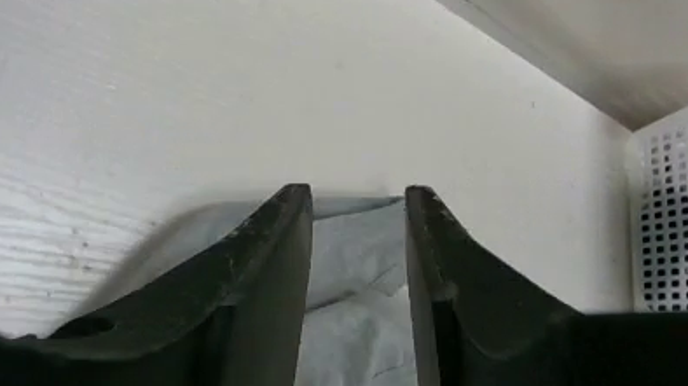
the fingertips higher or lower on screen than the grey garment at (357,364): higher
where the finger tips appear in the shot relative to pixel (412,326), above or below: above
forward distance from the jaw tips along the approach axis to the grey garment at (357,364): 2.0 inches
